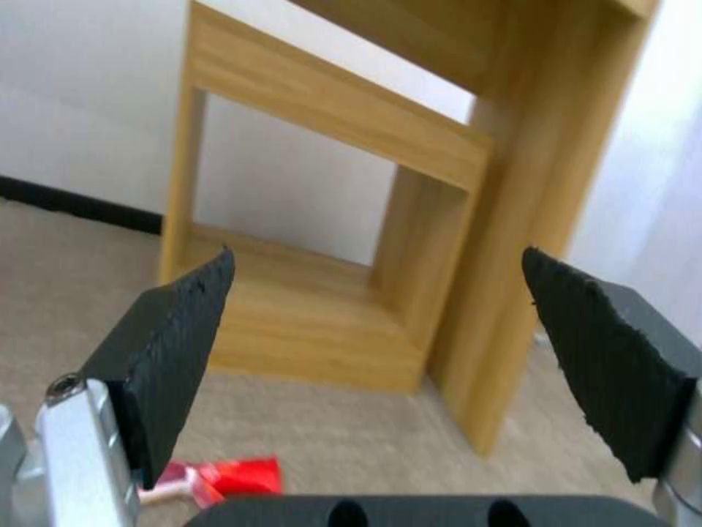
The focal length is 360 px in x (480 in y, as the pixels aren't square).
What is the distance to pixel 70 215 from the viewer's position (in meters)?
0.98

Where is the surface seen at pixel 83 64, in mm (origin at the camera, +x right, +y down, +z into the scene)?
(-671, -370, 892)

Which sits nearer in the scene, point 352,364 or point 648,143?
point 352,364

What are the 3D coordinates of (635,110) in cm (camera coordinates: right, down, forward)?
(108.4, -43.0, 134.9)

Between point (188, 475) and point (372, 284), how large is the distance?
631mm

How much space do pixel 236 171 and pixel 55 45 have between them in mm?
469

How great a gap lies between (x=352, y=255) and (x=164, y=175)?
604 millimetres

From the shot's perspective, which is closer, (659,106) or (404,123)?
(404,123)

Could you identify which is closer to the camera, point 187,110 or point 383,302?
point 187,110

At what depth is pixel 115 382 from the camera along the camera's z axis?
0.07 m

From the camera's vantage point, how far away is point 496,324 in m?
0.75

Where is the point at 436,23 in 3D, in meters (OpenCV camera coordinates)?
(0.196, -0.407, 0.813)

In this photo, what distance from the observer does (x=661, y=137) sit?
141.2 centimetres

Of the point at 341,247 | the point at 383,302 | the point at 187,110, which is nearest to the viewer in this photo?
the point at 187,110

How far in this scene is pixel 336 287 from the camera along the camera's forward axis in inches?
36.90

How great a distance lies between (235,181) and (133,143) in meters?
0.27

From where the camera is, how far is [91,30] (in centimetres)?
87.6

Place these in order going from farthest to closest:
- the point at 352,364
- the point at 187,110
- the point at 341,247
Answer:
the point at 341,247 > the point at 352,364 > the point at 187,110

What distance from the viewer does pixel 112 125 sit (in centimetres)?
94.6

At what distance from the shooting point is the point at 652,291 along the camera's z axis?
1119mm

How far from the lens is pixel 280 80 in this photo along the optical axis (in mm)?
569

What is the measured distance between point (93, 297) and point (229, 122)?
18.95 inches

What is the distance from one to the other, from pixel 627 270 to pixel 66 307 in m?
2.02
